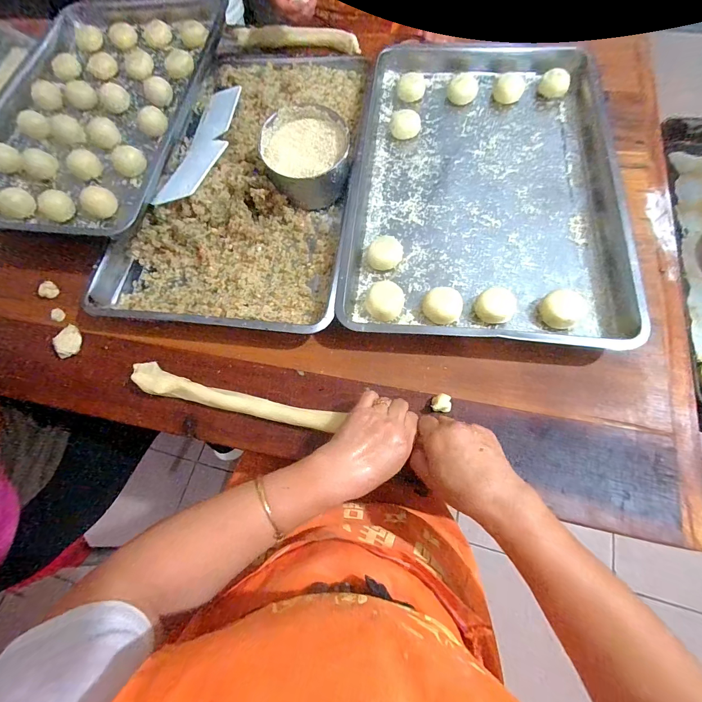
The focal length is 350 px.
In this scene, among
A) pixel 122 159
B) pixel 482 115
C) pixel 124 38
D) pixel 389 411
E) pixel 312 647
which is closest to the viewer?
pixel 312 647

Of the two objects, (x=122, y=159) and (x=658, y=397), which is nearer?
(x=658, y=397)

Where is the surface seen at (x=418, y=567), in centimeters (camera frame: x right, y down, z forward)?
(7.3, 23.2, 37.5)

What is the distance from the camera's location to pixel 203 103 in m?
0.709

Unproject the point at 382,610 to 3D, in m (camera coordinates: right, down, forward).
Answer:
(0.022, 0.180, 0.241)

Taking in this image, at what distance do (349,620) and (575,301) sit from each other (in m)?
0.454

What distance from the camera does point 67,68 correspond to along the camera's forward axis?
2.294 ft

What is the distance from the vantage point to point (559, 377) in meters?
0.469

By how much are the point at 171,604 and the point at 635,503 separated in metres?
0.491

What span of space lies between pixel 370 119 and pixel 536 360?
1.604ft

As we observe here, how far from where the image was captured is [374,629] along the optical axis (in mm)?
213

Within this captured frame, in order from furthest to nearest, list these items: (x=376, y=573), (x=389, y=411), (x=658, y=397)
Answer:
(x=658, y=397)
(x=389, y=411)
(x=376, y=573)

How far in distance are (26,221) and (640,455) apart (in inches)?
38.29

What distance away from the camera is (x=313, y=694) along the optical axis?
0.159 meters

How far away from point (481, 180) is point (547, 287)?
0.220 metres

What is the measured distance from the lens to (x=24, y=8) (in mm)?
1321

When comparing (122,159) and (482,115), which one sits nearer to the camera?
(122,159)

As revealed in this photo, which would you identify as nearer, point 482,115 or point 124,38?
point 482,115

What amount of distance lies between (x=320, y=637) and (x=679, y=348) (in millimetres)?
544

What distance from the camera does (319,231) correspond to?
574 millimetres

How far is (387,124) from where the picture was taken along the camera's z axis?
2.095ft

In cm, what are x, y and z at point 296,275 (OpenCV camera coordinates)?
(-8.5, -11.8, 54.4)

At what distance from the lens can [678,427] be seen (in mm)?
427
